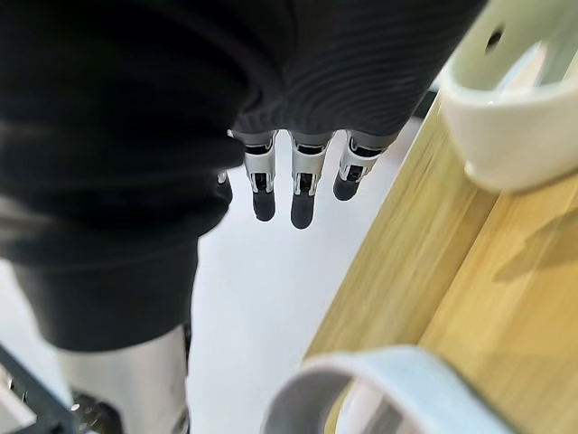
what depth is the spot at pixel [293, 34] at Maybe 4.1 centimeters.
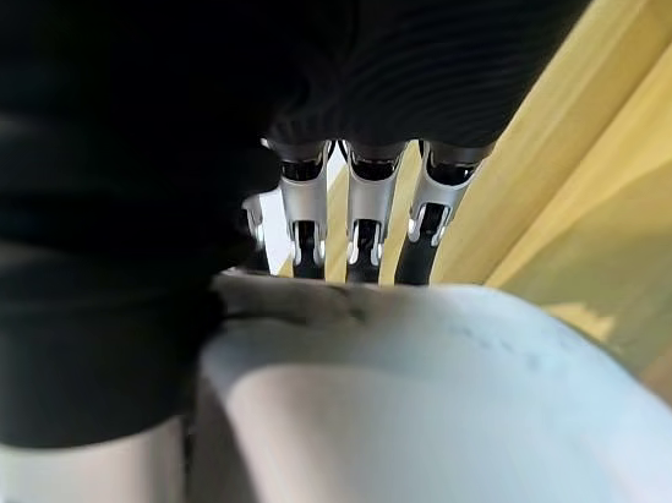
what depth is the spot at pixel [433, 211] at Maybe 11.8 centimeters.
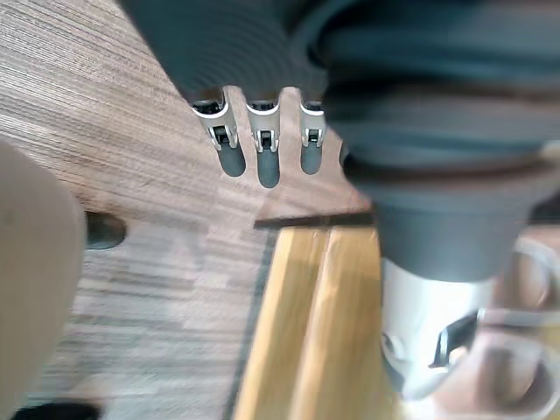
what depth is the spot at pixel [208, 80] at Maybe 6.6 centimeters.
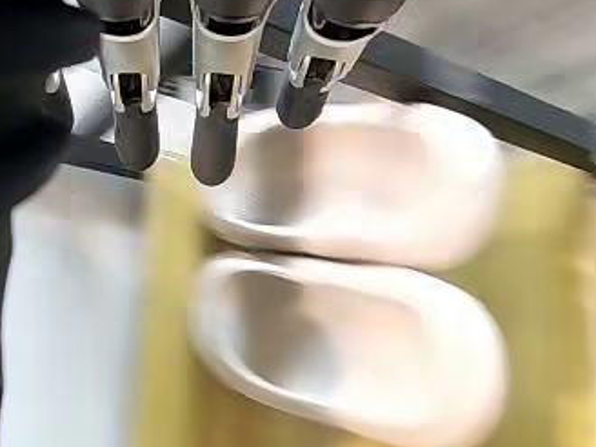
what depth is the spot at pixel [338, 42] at Maybe 13.2 centimeters.
